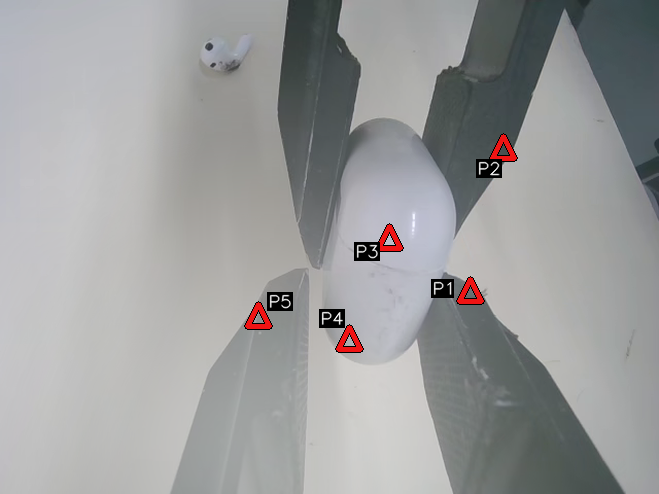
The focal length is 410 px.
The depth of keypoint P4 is 7.6 cm.
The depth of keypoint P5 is 7.0 cm.
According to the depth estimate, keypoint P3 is 6.5 cm from the camera.
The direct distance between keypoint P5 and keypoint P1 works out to 3.8 cm.
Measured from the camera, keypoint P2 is 8.0 cm away.
